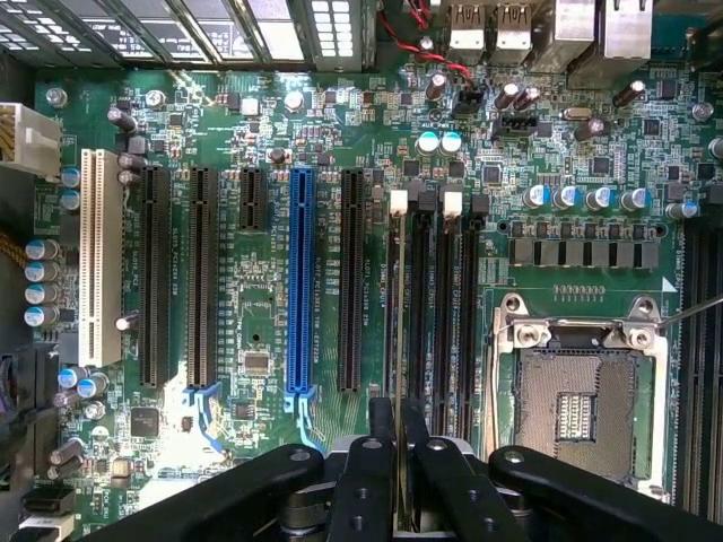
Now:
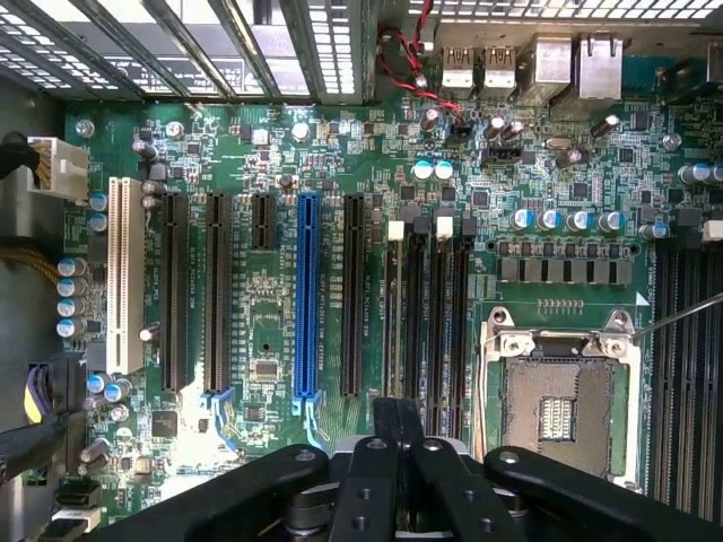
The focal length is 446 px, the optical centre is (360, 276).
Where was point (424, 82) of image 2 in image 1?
[429, 45]
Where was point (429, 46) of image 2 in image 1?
[436, 2]
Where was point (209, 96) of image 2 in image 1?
[194, 62]
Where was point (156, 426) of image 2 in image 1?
[135, 424]
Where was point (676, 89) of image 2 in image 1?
[707, 54]
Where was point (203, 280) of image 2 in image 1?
[187, 264]
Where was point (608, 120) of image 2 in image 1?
[633, 86]
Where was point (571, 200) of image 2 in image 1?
[590, 176]
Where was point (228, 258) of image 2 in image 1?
[214, 239]
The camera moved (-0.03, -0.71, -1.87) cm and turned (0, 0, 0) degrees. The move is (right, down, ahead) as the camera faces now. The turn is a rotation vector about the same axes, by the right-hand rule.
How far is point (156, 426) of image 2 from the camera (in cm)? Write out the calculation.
In image 1: (135, 424)
Lens distortion: small
Corrected for the turn = (135, 424) rotated by (0, 0, 0) degrees = (135, 424)
Parallax in x = 135 - 156 = -21 px
Pixels from centre = 135 - 360 = -225 px
Depth = (focal length * move right - pixels from centre * move ahead) / parallax = (446 * (-0.03) - (-225) * (-1.87)) / (-21) = (-13.38 - 420.75) / (-21) = -434.13 / (-21) = 20.7 cm
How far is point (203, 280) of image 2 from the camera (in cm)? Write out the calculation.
In image 1: (187, 264)
Lens distortion: small
Corrected for the turn = (187, 264) rotated by (0, 0, 0) degrees = (187, 264)
Parallax in x = 187 - 203 = -16 px
Pixels from centre = 187 - 360 = -173 px
Depth = (focal length * move right - pixels from centre * move ahead) / parallax = (446 * (-0.03) - (-173) * (-1.87)) / (-16) = (-13.38 - 323.51) / (-16) = -336.89 / (-16) = 21.1 cm
